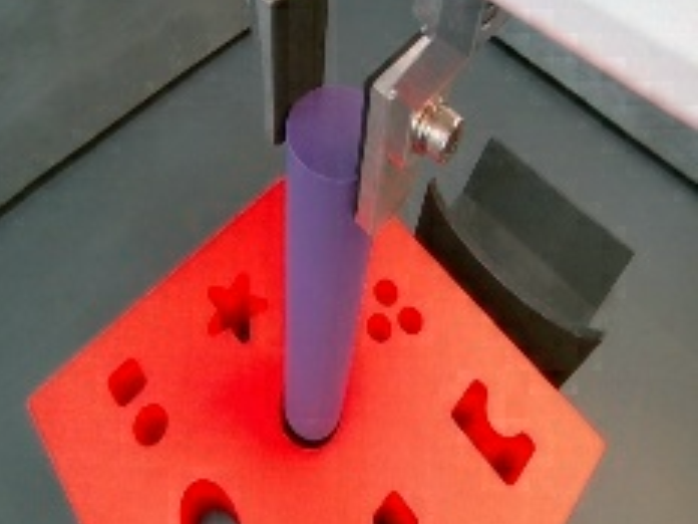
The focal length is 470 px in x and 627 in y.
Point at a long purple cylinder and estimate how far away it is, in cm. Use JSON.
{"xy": [326, 254], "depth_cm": 15.5}
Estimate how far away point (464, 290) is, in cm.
32.2
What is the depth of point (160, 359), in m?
0.27
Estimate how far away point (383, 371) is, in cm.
27.4
